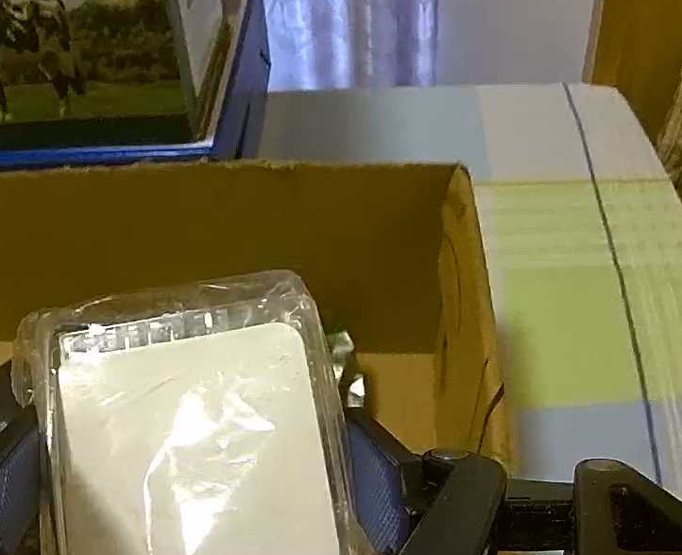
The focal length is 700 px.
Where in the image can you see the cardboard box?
(159, 213)

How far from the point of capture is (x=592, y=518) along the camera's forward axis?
7.9cm

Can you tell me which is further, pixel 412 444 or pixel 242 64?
pixel 242 64

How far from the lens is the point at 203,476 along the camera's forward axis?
122 millimetres

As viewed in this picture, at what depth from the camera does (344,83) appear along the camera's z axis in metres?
1.457

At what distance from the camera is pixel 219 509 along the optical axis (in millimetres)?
120

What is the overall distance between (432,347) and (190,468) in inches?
10.02

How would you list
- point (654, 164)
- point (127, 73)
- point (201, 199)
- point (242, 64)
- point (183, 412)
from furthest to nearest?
point (654, 164) > point (242, 64) > point (127, 73) > point (201, 199) > point (183, 412)

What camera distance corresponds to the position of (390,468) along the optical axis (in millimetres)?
108

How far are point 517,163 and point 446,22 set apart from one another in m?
0.864

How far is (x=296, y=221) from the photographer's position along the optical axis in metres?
0.301

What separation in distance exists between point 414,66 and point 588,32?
938 millimetres

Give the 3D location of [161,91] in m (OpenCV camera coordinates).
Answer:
(-0.086, -0.091, 0.331)

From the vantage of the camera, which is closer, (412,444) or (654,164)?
(412,444)

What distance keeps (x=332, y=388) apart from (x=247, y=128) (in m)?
0.331

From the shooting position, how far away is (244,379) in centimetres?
13.1

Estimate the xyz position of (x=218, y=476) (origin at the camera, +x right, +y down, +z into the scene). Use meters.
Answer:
(-0.021, 0.036, 0.122)

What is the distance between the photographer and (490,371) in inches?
8.49
